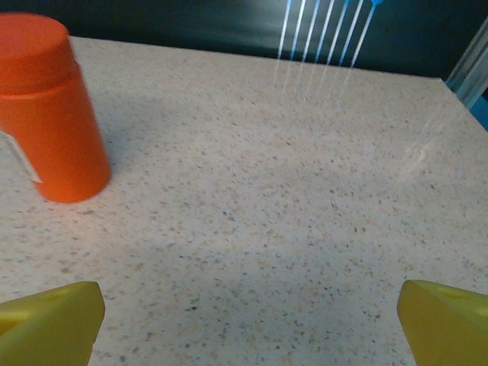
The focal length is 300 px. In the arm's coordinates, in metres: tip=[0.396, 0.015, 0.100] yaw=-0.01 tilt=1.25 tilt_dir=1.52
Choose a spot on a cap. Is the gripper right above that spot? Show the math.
Cap: pixel (36, 52)
Going straight down, the gripper lands: below the image
Error right in the image ≈ -0.105 m
Error up in the image ≈ 0.104 m
Image right, in the arm's axes = (cos(yaw), sin(yaw)) = (cos(-0.01), sin(-0.01)) = (1.000, -0.010)
Image up, in the arm's axes = (-sin(yaw), cos(yaw)) = (0.010, 1.000)
Move = error right * image right + error up * image up = -0.105 * (1.000, -0.010) + 0.104 * (0.010, 1.000) = (-0.104, 0.105) m
New position = tip + move = (0.396, 0.015) + (-0.104, 0.105) = (0.292, 0.120) m
Length of the move = sqrt((-0.104)^2 + 0.105^2) = 0.148 m
Lined up (within 0.02 m)? 0.148 >= 0.02, so no
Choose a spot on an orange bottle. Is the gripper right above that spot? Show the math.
Orange bottle: pixel (48, 122)
Going straight down, the gripper lands: below the image
Error right in the image ≈ -0.110 m
Error up in the image ≈ 0.100 m
Image right, in the arm's axes = (cos(yaw), sin(yaw)) = (cos(-0.01), sin(-0.01)) = (1.000, -0.010)
Image up, in the arm's axes = (-sin(yaw), cos(yaw)) = (0.010, 1.000)
Move = error right * image right + error up * image up = -0.110 * (1.000, -0.010) + 0.100 * (0.010, 1.000) = (-0.109, 0.101) m
New position = tip + move = (0.396, 0.015) + (-0.109, 0.101) = (0.287, 0.116) m
Length of the move = sqrt((-0.109)^2 + 0.101^2) = 0.149 m
Lined up (within 0.02 m)? 0.149 >= 0.02, so no
